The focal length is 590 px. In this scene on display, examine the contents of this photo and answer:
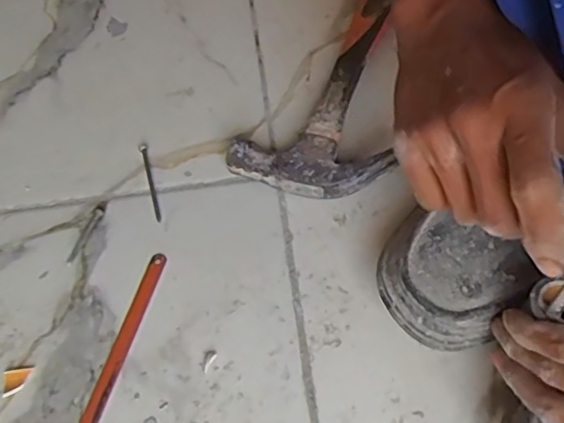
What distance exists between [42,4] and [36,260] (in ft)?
0.917

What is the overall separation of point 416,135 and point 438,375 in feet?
0.563

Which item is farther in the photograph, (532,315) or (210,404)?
(210,404)

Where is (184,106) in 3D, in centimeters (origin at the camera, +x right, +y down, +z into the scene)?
(-8.3, -9.0, 50.6)

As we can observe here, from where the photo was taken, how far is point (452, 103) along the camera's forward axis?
0.270 metres

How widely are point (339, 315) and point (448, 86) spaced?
0.594 ft

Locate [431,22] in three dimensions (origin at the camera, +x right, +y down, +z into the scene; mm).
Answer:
(75, -95, 299)

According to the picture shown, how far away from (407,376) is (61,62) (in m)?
0.399

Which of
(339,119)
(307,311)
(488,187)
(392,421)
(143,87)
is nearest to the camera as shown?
(488,187)

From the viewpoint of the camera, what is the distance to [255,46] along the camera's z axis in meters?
0.534

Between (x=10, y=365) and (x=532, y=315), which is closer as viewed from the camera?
(x=532, y=315)

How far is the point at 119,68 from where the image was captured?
0.530 metres

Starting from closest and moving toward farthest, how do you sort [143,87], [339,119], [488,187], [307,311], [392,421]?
1. [488,187]
2. [392,421]
3. [307,311]
4. [339,119]
5. [143,87]

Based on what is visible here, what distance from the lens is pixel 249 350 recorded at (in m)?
0.388

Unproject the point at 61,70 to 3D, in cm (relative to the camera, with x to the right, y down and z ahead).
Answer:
(-19.6, -12.5, 52.9)

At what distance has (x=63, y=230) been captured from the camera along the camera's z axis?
0.444m

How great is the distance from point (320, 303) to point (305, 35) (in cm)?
26.0

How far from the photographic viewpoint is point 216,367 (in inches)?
15.08

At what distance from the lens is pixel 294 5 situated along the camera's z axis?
558 millimetres

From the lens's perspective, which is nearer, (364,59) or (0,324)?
(0,324)

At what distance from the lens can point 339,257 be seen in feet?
1.382

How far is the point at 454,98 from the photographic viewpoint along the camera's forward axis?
271 millimetres

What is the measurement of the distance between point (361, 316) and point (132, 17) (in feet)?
1.166
